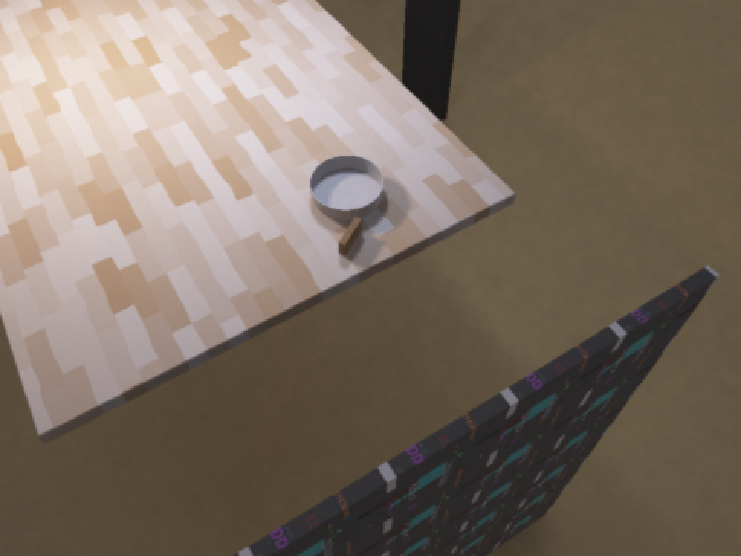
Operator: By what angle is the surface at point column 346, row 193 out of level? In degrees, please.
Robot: roughly 0 degrees
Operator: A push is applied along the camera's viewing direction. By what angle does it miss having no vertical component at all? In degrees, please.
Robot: roughly 56 degrees
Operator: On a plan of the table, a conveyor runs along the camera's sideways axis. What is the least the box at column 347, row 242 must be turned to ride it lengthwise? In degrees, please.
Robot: roughly 64 degrees
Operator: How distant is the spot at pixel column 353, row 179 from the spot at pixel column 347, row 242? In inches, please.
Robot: roughly 6.8 in
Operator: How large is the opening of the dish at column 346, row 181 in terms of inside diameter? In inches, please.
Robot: roughly 5.3 in
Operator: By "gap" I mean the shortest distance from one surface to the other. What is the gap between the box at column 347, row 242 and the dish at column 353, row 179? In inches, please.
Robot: roughly 0.6 in
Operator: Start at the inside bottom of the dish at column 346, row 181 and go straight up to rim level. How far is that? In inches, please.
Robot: roughly 1.2 in
